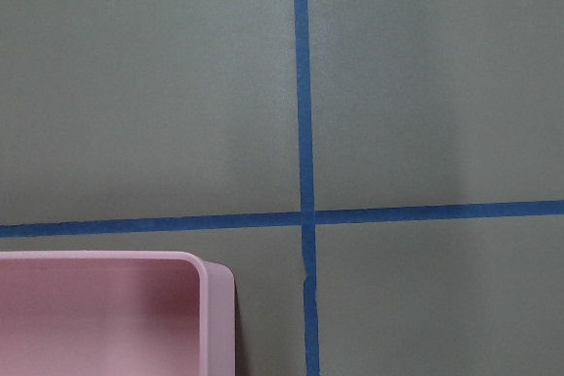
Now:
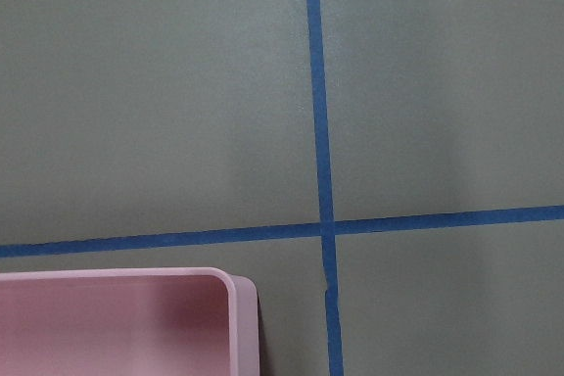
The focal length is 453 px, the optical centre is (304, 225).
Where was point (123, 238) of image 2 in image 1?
[99, 222]
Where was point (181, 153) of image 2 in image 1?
[161, 136]
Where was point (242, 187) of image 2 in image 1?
[222, 173]
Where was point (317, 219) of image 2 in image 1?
[297, 208]
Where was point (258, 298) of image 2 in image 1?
[236, 286]
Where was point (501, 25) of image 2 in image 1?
[489, 17]
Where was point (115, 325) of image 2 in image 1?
[88, 310]
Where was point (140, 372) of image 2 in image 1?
[113, 359]
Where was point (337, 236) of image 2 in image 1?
[317, 226]
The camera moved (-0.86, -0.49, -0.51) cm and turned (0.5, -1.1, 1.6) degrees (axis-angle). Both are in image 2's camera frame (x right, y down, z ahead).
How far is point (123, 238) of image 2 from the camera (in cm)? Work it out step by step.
In image 1: (99, 222)
Lens distortion: small
Corrected for the turn = (99, 222) rotated by (-0.5, 1.1, -1.6) degrees = (109, 232)
Disparity in x = 109 - 123 = -14 px
Pixels from centre = 109 - 304 = -195 px
Depth = (focal length × move right - pixels from centre × move ahead) / disparity = (453 × (-0.86) - (-195) × (-0.51)) / (-14) = (-389.58 - 99.45) / (-14) = -489.03 / (-14) = 34.9 cm
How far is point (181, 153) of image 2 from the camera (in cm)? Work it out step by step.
In image 1: (161, 136)
Lens distortion: small
Corrected for the turn = (161, 136) rotated by (-0.5, 1.1, -1.6) degrees = (168, 144)
Disparity in x = 168 - 181 = -13 px
Pixels from centre = 168 - 304 = -136 px
Depth = (focal length × move right - pixels from centre × move ahead) / disparity = (453 × (-0.86) - (-136) × (-0.51)) / (-13) = (-389.58 - 69.36) / (-13) = -458.94 / (-13) = 35.3 cm
